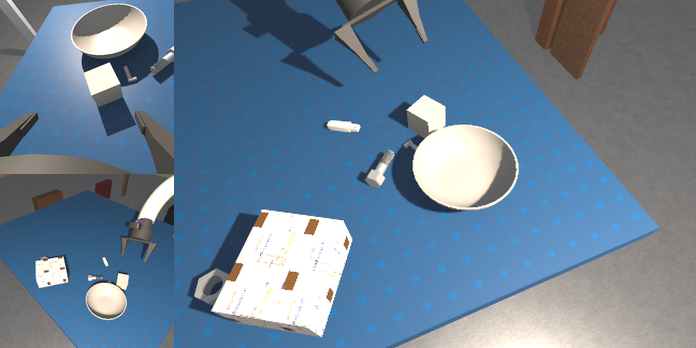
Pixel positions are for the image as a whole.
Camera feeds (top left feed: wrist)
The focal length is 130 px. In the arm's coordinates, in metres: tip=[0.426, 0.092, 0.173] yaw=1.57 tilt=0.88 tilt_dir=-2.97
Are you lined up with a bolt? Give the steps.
Bolt: pixel (170, 56)
Spot straight below the gripper: (106, 134)
Gap right in the image ~ 0.123 m
Gap up in the image ~ 0.122 m
Image right, in the arm's axes = (cos(yaw), sin(yaw)) = (cos(1.57), sin(1.57)) = (0.001, 1.000)
Image up, in the arm's axes = (-sin(yaw), cos(yaw)) = (-1.000, 0.001)
Move = gap right * image right + gap up * image up = 0.123 * (0.001, 1.000) + 0.122 * (-1.000, 0.001) = (-0.122, 0.123) m
Target = tip + move = (0.426, 0.092) + (-0.122, 0.123) = (0.304, 0.215) m
Distance to move = sqrt((-0.122)**2 + 0.123**2) = 0.173 m
Lined up (within 0.02 m)? 0.173 >= 0.02, so no
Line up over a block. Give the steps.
Block: pixel (103, 84)
Spot straight below the gripper: (106, 134)
Gap right in the image ~ 0.007 m (measured parallel to the ground, though from here the point appears left of the landing spot)
Gap up in the image ~ 0.064 m
Image right, in the arm's axes = (cos(yaw), sin(yaw)) = (cos(1.57), sin(1.57)) = (0.001, 1.000)
Image up, in the arm's axes = (-sin(yaw), cos(yaw)) = (-1.000, 0.001)
Move = gap right * image right + gap up * image up = 0.007 * (0.001, 1.000) + 0.064 * (-1.000, 0.001) = (-0.064, 0.007) m
Target = tip + move = (0.426, 0.092) + (-0.064, 0.007) = (0.362, 0.099) m
Distance to move = sqrt((-0.064)**2 + 0.007**2) = 0.064 m
Lined up already (within 0.02 m)? 0.064 >= 0.02, so no
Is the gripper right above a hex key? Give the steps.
Hex key: pixel (129, 75)
Spot straight below the gripper: (106, 134)
Gap right in the image ~ 0.048 m
Gap up in the image ~ 0.103 m
Image right, in the arm's axes = (cos(yaw), sin(yaw)) = (cos(1.57), sin(1.57)) = (0.001, 1.000)
Image up, in the arm's axes = (-sin(yaw), cos(yaw)) = (-1.000, 0.001)
Move = gap right * image right + gap up * image up = 0.048 * (0.001, 1.000) + 0.103 * (-1.000, 0.001) = (-0.103, 0.048) m
Target = tip + move = (0.426, 0.092) + (-0.103, 0.048) = (0.323, 0.140) m
Distance to move = sqrt((-0.103)**2 + 0.048**2) = 0.114 m
Lined up (within 0.02 m)? 0.114 >= 0.02, so no
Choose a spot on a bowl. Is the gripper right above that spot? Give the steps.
Bowl: pixel (109, 31)
Spot straight below the gripper: (106, 134)
Gap right in the image ~ 0.015 m
Gap up in the image ~ 0.242 m
Image right, in the arm's axes = (cos(yaw), sin(yaw)) = (cos(1.57), sin(1.57)) = (0.001, 1.000)
Image up, in the arm's axes = (-sin(yaw), cos(yaw)) = (-1.000, 0.001)
Move = gap right * image right + gap up * image up = 0.015 * (0.001, 1.000) + 0.242 * (-1.000, 0.001) = (-0.242, 0.015) m
Target = tip + move = (0.426, 0.092) + (-0.242, 0.015) = (0.184, 0.107) m
Distance to move = sqrt((-0.242)**2 + 0.015**2) = 0.242 m
Lined up (within 0.02 m)? 0.242 >= 0.02, so no
